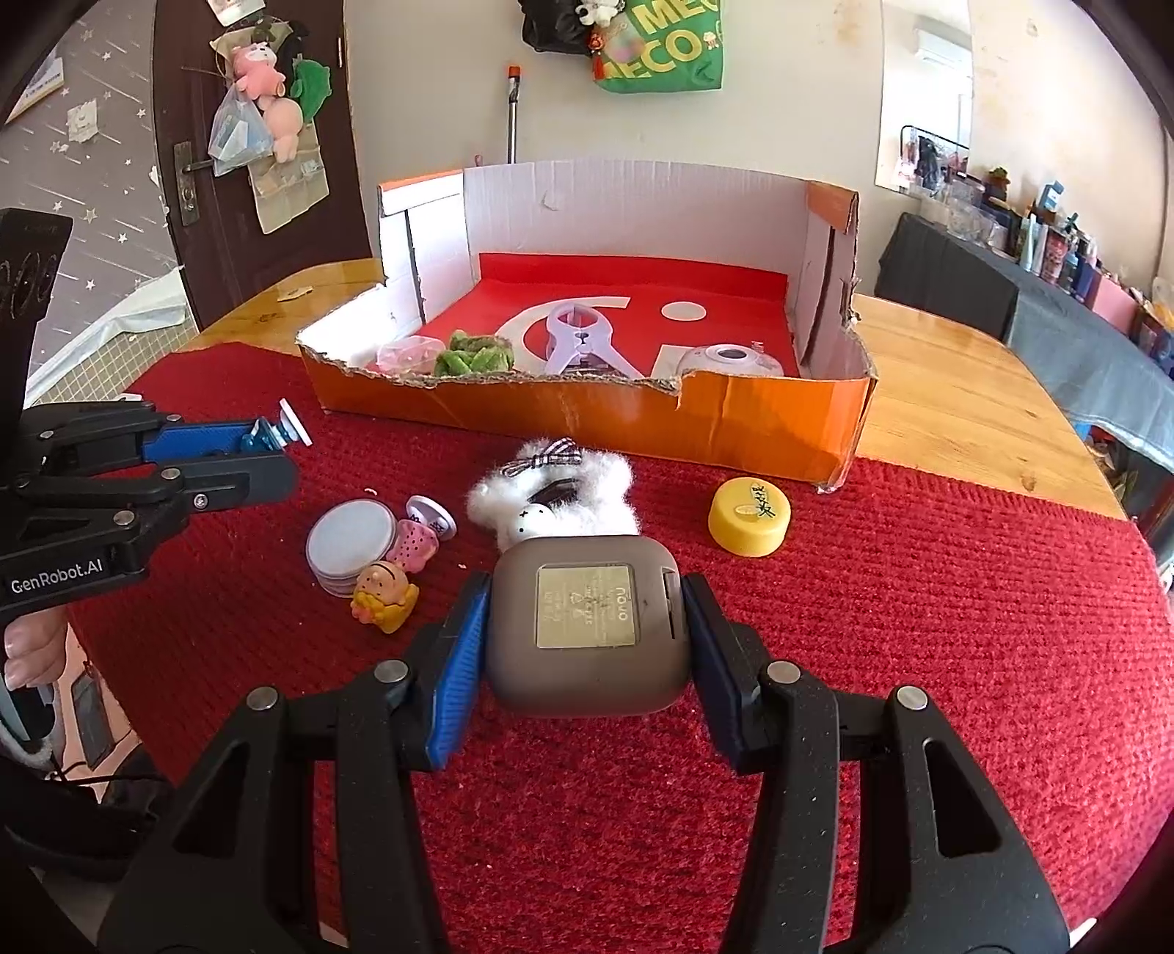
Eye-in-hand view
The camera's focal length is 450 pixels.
**Question:** Suppose someone mistakenly exchanged the positions of the pink-and-yellow doll and the yellow cap at pixel [749, 514]. Would the yellow cap at pixel [749, 514] end up on the left or right of the pink-and-yellow doll from this camera's view?
a. right
b. left
**Answer:** b

**Question:** Say the pink-and-yellow doll is blown rightward. Does it drift toward the middle or the edge of the image?
a. the middle
b. the edge
**Answer:** a

